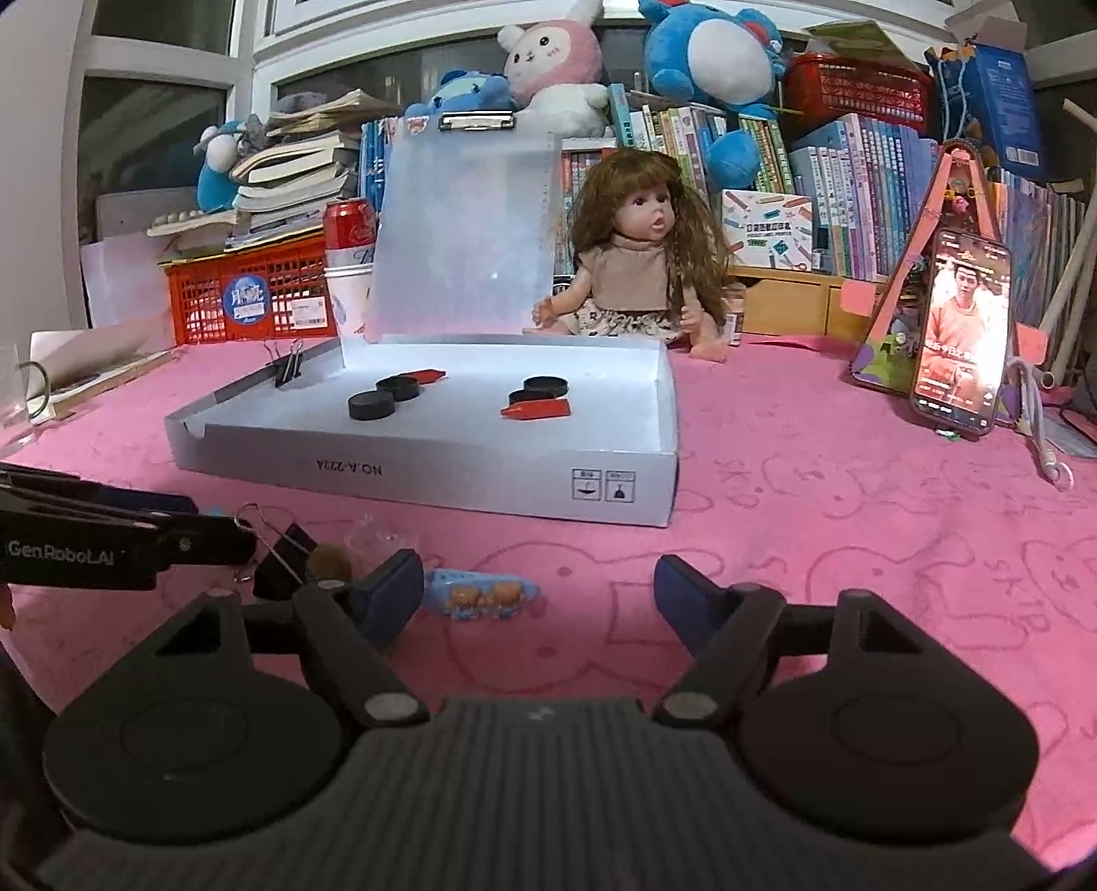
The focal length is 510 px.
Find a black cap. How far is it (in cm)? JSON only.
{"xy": [375, 404], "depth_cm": 33.6}
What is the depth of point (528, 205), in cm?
57.4
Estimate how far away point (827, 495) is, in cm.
23.8
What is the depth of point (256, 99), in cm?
76.5
